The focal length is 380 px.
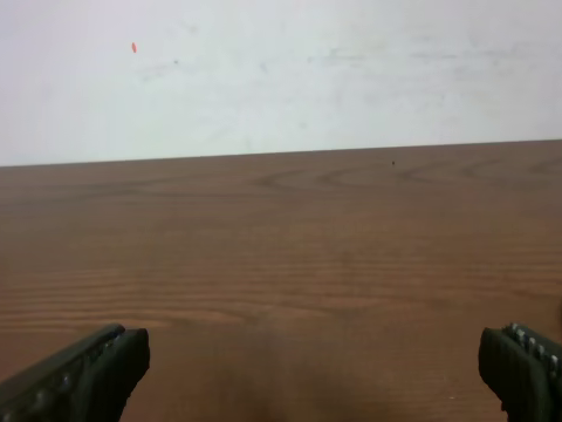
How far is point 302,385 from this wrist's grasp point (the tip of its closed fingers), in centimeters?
19.6

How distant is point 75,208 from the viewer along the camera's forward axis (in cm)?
51.7

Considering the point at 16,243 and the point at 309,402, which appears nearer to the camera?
the point at 309,402

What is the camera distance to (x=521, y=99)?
56.6cm

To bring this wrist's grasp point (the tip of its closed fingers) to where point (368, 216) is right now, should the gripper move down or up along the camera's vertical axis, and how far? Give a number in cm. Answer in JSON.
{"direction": "up", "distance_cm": 2.8}

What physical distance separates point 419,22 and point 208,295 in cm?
45.7

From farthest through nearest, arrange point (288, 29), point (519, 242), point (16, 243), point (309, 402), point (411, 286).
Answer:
point (288, 29) > point (16, 243) > point (519, 242) > point (411, 286) > point (309, 402)

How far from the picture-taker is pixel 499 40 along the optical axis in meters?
0.524

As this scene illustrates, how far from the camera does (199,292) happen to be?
360 millimetres

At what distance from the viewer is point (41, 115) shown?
59.5 centimetres

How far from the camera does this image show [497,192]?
18.46 inches

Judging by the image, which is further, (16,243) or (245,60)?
(245,60)

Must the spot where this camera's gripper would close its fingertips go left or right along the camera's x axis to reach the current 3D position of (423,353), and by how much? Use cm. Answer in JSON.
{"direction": "right", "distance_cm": 10.1}

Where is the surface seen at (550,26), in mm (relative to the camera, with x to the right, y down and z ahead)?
(390, -268, 513)

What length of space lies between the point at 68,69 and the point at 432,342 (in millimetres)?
582

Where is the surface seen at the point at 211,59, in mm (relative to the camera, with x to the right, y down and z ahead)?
(-97, -215, 548)

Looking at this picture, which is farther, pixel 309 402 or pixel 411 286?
pixel 411 286

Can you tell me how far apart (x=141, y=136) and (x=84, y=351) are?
0.577m

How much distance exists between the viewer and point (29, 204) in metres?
0.536

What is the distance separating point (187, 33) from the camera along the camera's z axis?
1.745ft

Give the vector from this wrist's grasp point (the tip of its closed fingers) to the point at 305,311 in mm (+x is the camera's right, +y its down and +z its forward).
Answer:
(14, 53, 234)

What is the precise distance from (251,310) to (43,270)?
230mm

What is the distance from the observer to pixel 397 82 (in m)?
0.557

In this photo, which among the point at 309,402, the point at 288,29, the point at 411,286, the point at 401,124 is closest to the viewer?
the point at 309,402

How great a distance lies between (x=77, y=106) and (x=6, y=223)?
0.195 metres

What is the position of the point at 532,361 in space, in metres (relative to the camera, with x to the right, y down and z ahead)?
(0.052, 0.031, 0.074)
